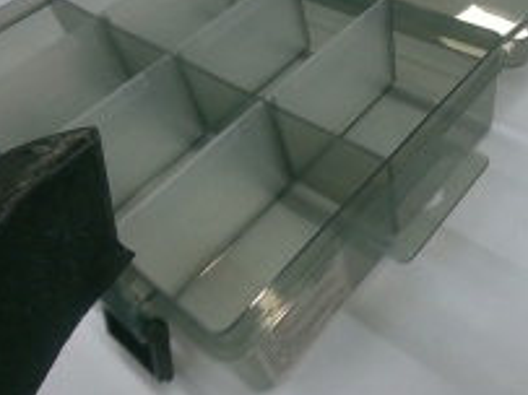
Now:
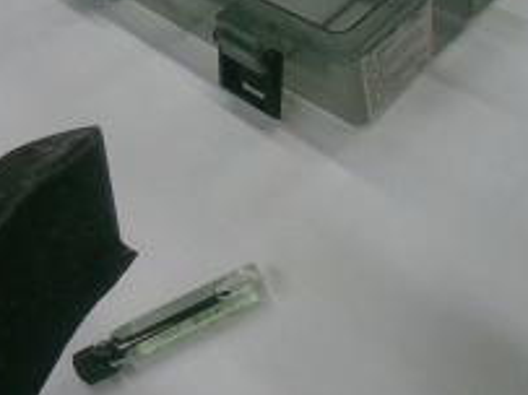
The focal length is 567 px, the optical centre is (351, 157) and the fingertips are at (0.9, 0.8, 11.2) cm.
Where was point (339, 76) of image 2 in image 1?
[229, 364]
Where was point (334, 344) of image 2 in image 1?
out of view
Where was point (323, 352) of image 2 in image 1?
out of view
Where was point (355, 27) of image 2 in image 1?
[237, 324]
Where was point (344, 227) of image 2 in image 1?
out of view
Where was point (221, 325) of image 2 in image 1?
out of view
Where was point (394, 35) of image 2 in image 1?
[295, 300]
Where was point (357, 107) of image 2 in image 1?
[258, 375]
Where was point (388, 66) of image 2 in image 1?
[292, 330]
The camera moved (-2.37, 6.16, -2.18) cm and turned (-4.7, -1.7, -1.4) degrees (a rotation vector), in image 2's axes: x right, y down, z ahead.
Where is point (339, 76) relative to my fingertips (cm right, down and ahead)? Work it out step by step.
Match in image 1: (229, 364)
Lens distortion: small
Without the rotation = (229, 364) rotated by (4.7, 1.7, 1.4) degrees = (245, 309)
Parallax in y = 309 - 76 = 233 px
Pixels from centre = 309 - 157 = 152 px
Depth = (focal length * move down - pixels from centre * move ahead) / parallax = (567 * 6.16 - 152 * (-2.18)) / 233 = (3492.72 - (-331.36)) / 233 = 3824.08 / 233 = 16.4 cm
Right of the camera = (x - centre x) * depth / focal length = (339 - 351) * 16.4 / 567 = -0.3 cm
Down from the camera = (y - centre y) * depth / focal length = (76 - 157) * 16.4 / 567 = -2.3 cm
Offset = (right, down, depth) - fingertips = (-0.3, -2.3, 16.4) - (0.9, 0.8, 11.2) = (-1.2, -3.1, 5.2) cm
If I closed now, would that point be between the fingertips? no
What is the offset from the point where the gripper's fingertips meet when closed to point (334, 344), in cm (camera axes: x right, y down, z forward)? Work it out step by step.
Match in image 1: out of view, so can't triangulate
Depth ≈ 14.3 cm
Right of the camera = (x - centre x) * depth / focal length = (334 - 351) * 14.3 / 567 = -0.4 cm
Down from the camera = (y - centre y) * depth / focal length = (344 - 157) * 14.3 / 567 = 4.7 cm
Offset = (right, down, depth) - fingertips = (-0.4, 4.7, 14.3) - (0.9, 0.8, 11.2) = (-1.3, 3.9, 3.1) cm
If I closed now, would that point be between the fingertips? no
